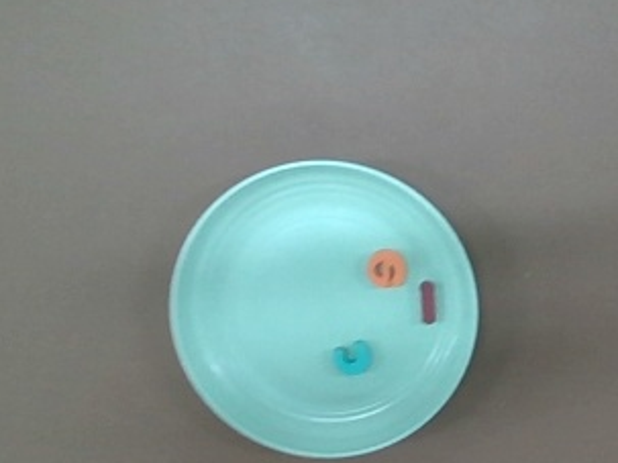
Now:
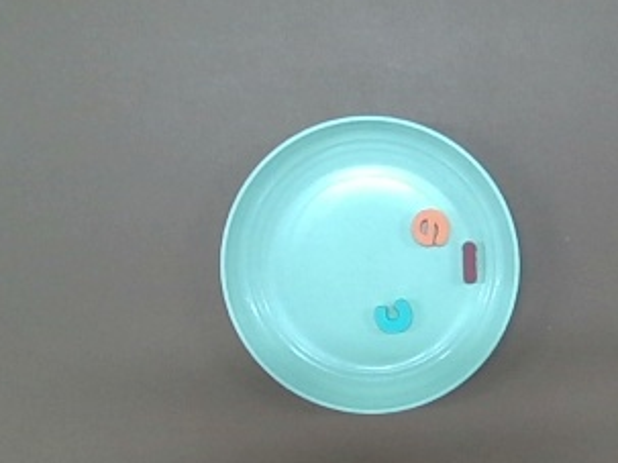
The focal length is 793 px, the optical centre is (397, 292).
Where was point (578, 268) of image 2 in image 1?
[539, 303]
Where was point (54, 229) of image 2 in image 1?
[0, 277]
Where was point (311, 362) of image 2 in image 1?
[269, 405]
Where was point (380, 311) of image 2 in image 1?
[338, 352]
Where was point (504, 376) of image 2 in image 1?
[466, 412]
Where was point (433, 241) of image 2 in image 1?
[389, 282]
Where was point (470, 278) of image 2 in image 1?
[428, 318]
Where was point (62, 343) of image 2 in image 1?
[17, 390]
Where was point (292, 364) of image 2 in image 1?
[250, 409]
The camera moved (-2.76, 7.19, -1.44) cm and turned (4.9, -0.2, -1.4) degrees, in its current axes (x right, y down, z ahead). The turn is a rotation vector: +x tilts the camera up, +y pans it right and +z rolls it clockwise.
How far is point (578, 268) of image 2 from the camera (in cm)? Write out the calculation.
In image 1: (539, 303)
Lens distortion: small
With the camera's turn undone = (539, 303) rotated by (-4.9, 0.2, 1.4) degrees = (541, 375)
Parallax in y = 375 - 268 = 107 px
Pixels from centre = 375 - 292 = 83 px
Depth = (focal length * move down - pixels from centre * move ahead) / parallax = (793 * 7.19 - 83 * (-1.44)) / 107 = (5701.67 - (-119.52)) / 107 = 5821.19 / 107 = 54.4 cm
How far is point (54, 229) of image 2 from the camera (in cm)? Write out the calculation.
In image 1: (0, 277)
Lens distortion: small
With the camera's turn undone = (0, 277) rotated by (-4.9, 0.2, 1.4) degrees = (3, 335)
Parallax in y = 335 - 229 = 106 px
Pixels from centre = 335 - 292 = 43 px
Depth = (focal length * move down - pixels from centre * move ahead) / parallax = (793 * 7.19 - 43 * (-1.44)) / 106 = (5701.67 - (-61.92)) / 106 = 5763.59 / 106 = 54.4 cm
